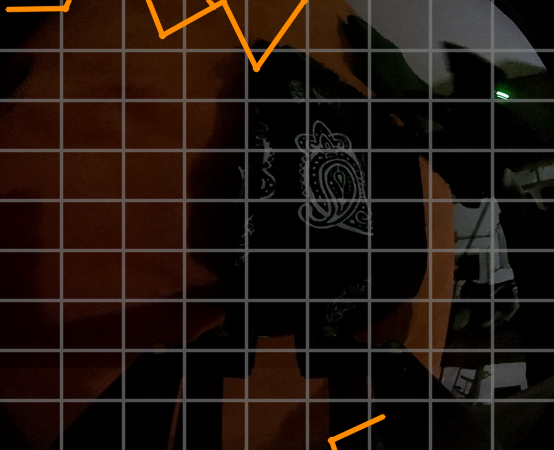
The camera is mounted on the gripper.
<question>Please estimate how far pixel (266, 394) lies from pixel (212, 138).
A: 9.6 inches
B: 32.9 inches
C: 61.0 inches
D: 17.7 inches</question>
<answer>A: 9.6 inches</answer>
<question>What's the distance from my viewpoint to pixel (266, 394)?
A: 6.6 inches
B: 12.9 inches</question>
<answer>A: 6.6 inches</answer>
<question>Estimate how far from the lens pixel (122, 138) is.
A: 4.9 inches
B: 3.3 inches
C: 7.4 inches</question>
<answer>A: 4.9 inches</answer>
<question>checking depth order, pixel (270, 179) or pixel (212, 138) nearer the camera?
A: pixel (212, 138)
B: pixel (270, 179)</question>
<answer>B: pixel (270, 179)</answer>
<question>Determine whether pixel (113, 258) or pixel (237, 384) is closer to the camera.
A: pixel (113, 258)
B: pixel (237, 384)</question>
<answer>A: pixel (113, 258)</answer>
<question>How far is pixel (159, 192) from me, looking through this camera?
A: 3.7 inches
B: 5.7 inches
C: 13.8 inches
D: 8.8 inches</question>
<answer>B: 5.7 inches</answer>
